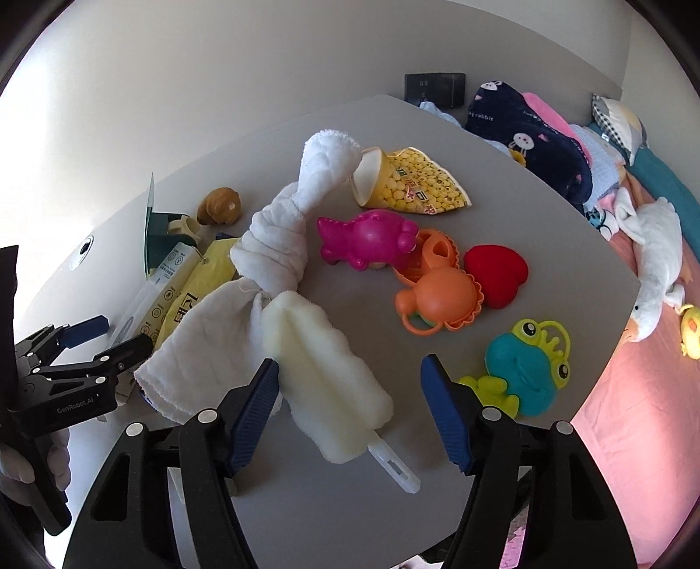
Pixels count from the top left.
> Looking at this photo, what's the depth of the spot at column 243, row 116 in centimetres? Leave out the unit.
30.9
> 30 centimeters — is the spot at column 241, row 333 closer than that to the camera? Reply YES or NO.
YES
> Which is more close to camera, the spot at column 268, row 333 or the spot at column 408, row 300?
spot at column 268, row 333
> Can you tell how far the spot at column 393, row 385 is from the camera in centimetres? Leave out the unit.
14.6
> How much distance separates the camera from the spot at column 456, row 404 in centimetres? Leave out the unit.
7.8
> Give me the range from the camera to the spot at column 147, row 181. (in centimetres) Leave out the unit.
29.1
